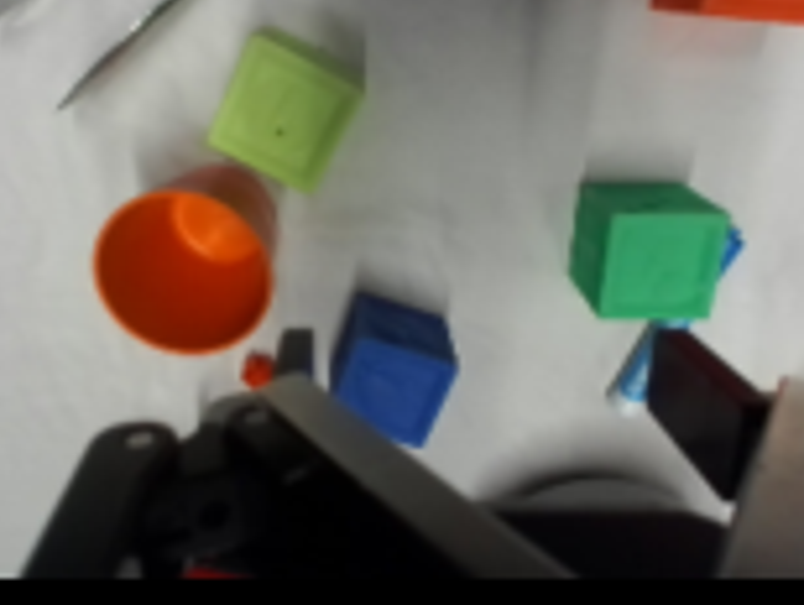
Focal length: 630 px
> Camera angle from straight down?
25 degrees.
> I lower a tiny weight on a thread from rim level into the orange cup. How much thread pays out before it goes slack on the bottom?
7.4 cm.
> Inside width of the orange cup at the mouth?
7.1 cm.
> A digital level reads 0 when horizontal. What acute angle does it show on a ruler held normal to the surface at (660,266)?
90 degrees.
